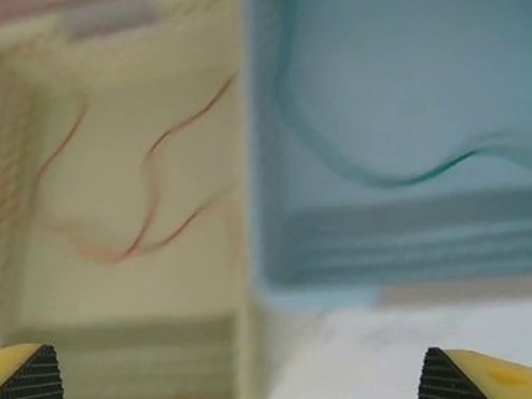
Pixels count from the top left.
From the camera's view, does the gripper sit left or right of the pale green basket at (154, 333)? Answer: right
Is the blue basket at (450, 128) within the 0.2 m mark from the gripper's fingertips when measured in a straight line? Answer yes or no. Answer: no
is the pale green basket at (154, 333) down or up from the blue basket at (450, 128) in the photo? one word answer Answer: down
